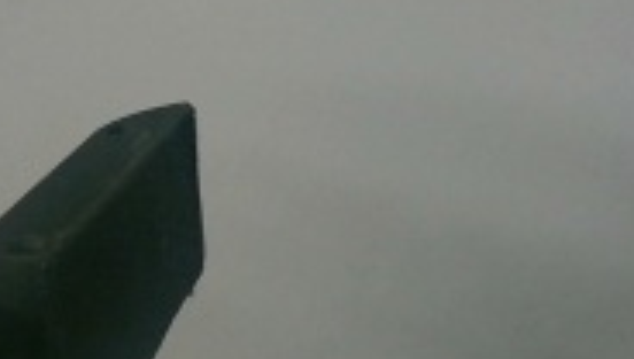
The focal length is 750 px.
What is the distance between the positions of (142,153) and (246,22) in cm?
12.9

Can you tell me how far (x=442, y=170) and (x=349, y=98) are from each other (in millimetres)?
32

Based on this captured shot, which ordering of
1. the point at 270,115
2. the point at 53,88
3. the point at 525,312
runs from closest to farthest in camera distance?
the point at 525,312, the point at 270,115, the point at 53,88

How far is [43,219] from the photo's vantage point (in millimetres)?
73

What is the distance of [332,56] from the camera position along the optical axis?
19.1cm

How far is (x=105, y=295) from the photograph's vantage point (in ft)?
0.25

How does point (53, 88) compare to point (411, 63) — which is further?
point (53, 88)

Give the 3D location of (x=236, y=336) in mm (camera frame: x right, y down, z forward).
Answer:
(-16, 31, 160)

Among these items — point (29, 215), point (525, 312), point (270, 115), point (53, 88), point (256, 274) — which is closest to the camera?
point (29, 215)

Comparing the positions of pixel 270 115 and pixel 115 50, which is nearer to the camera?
pixel 270 115

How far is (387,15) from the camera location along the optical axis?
7.56 inches

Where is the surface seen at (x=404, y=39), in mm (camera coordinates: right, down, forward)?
(22, -35, 186)

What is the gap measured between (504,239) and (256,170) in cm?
6.0

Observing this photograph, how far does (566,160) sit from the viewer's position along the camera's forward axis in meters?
0.16

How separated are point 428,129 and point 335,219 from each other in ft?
0.10

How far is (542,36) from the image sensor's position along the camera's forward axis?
0.17m

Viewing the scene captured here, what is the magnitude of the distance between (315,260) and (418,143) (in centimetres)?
3.5

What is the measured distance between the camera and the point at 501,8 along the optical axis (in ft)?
0.60

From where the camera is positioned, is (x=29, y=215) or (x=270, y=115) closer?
(x=29, y=215)

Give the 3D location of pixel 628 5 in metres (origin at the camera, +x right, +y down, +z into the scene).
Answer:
(0.076, -0.042, 0.172)

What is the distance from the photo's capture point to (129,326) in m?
0.08

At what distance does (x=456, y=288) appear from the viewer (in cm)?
15.1
